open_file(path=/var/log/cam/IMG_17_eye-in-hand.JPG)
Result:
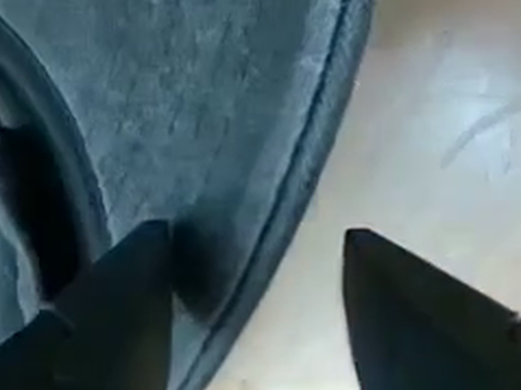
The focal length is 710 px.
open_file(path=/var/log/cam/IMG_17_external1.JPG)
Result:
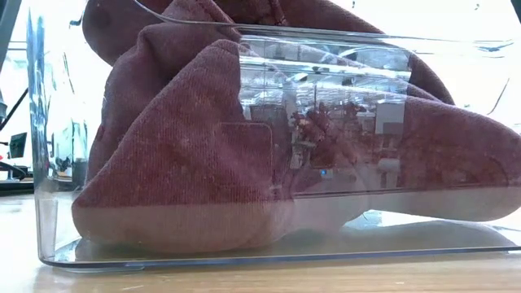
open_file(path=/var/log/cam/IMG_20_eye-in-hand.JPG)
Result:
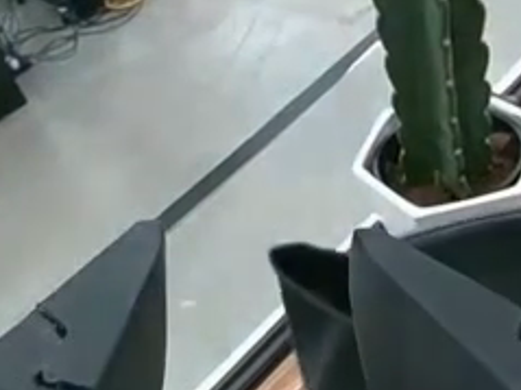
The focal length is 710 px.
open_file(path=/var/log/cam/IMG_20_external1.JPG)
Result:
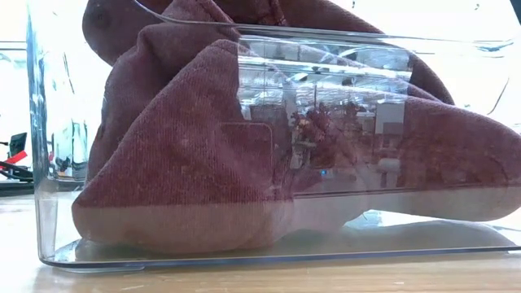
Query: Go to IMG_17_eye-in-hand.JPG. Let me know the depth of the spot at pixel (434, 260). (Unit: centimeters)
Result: 15.3
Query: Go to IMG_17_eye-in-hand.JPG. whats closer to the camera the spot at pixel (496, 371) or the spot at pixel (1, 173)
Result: spot at pixel (496, 371)
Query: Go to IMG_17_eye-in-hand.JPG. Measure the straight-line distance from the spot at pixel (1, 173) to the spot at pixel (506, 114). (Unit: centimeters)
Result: 9.8
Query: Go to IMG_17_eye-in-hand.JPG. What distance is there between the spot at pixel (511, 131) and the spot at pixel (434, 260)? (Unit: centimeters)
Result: 3.7
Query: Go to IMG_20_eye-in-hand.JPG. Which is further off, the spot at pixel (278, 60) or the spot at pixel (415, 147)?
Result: spot at pixel (278, 60)
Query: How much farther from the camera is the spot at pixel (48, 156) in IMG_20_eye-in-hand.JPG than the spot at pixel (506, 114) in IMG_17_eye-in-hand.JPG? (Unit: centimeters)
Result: 224.3
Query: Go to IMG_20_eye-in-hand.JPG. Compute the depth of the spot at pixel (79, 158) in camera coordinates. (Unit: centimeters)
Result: 231.6
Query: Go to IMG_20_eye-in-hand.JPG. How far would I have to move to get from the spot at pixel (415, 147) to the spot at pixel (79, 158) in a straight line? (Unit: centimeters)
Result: 193.4
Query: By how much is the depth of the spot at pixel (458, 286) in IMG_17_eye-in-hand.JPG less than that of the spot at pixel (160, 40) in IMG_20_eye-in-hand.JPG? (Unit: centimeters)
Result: 267.0
